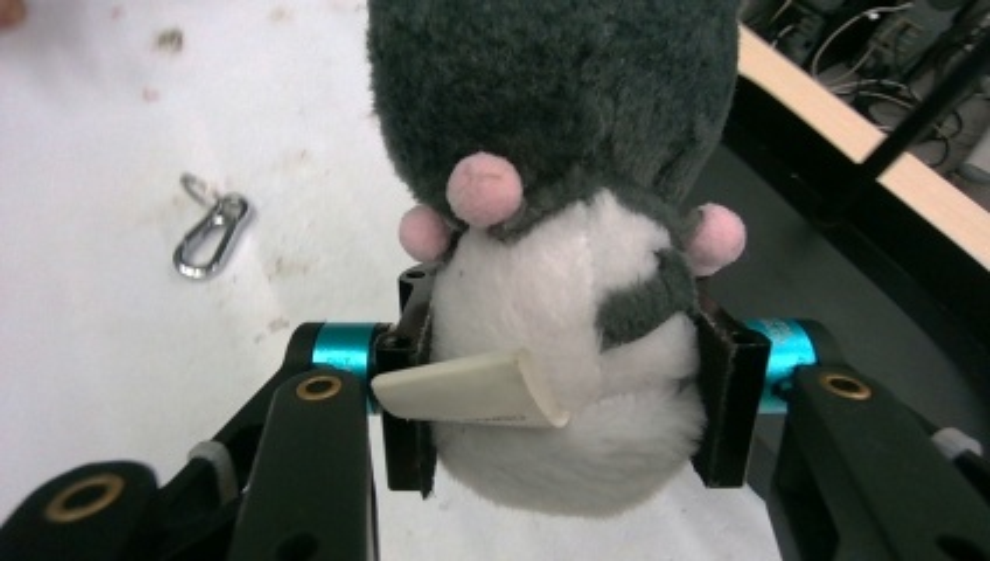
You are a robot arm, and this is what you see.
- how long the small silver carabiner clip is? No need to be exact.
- 48 millimetres, roughly.
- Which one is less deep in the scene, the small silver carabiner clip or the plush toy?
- The plush toy is closer.
